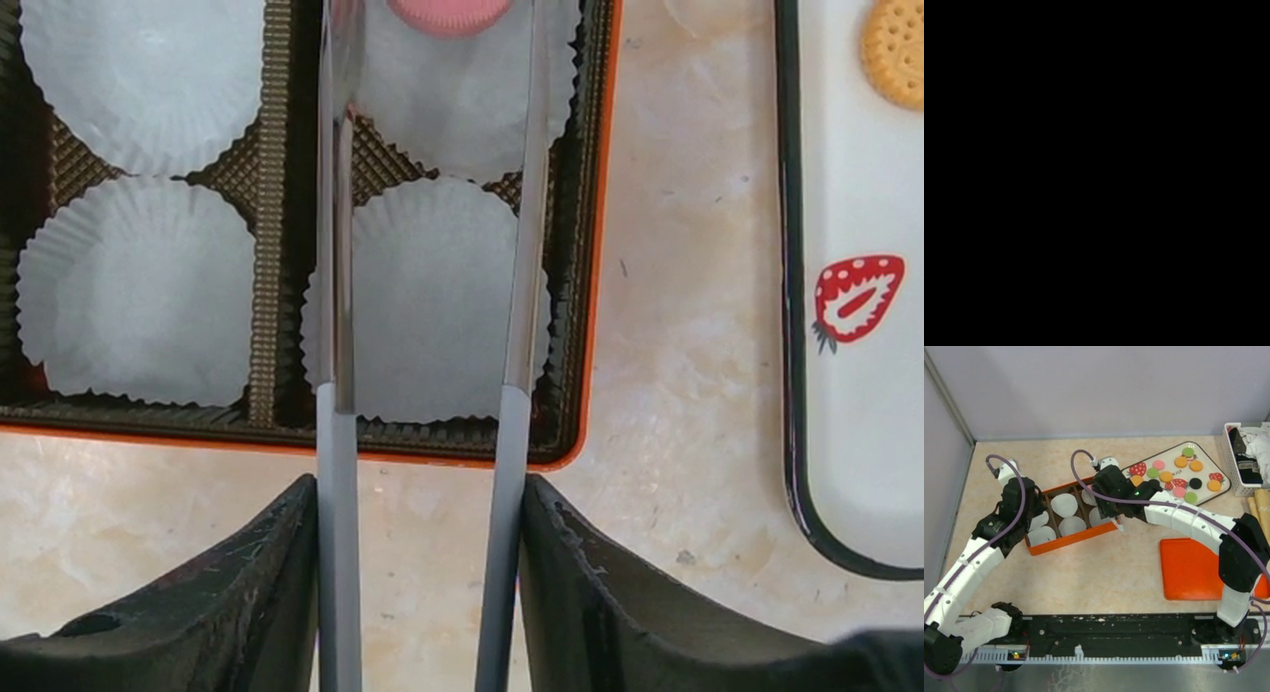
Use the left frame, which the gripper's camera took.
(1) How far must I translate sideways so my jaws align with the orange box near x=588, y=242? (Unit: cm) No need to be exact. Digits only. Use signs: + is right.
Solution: 5
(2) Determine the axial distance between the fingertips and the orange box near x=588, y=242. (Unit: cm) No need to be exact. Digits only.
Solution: 10
